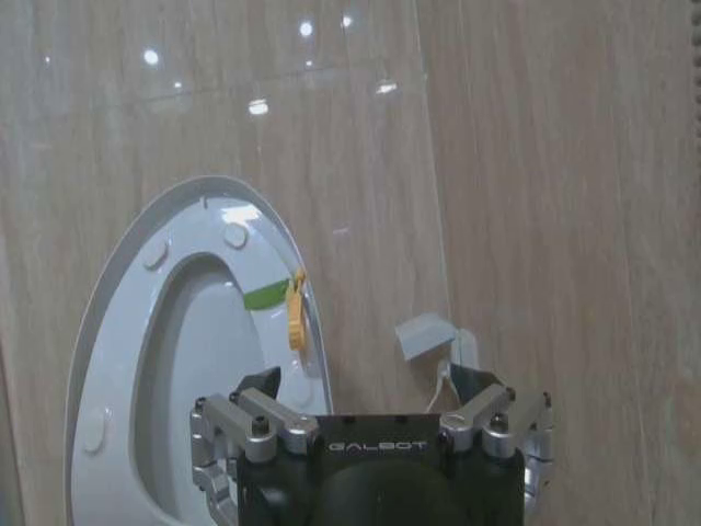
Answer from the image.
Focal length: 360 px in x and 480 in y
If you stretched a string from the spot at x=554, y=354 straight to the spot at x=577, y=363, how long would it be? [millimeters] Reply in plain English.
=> A straight line from the spot at x=554, y=354 to the spot at x=577, y=363 would be 53 millimetres long.
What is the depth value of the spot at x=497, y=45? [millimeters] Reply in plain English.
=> The spot at x=497, y=45 lies at roughly 606 millimetres from the camera.
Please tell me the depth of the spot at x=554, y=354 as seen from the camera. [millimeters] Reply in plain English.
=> The spot at x=554, y=354 lies at roughly 537 millimetres from the camera.
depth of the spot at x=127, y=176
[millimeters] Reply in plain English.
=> The depth at the spot at x=127, y=176 is 842 millimetres.
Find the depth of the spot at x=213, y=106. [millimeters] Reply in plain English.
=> Looking through the camera, the spot at x=213, y=106 is about 859 millimetres away.
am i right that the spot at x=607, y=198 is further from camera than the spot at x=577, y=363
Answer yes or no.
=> No.
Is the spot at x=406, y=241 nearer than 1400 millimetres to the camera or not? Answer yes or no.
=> Yes.
